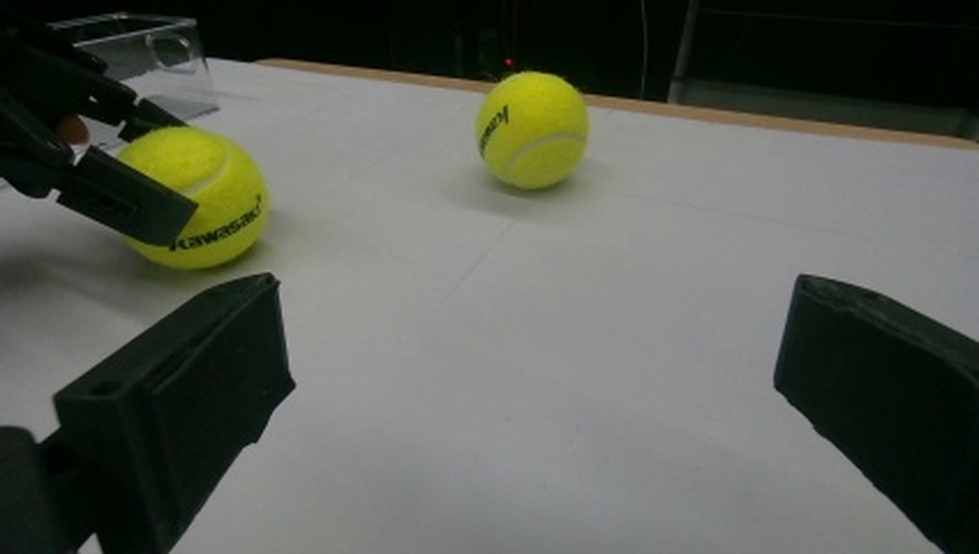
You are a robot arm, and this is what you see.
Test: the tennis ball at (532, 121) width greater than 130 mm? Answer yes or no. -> no
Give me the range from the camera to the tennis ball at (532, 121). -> approx. 26.1 cm
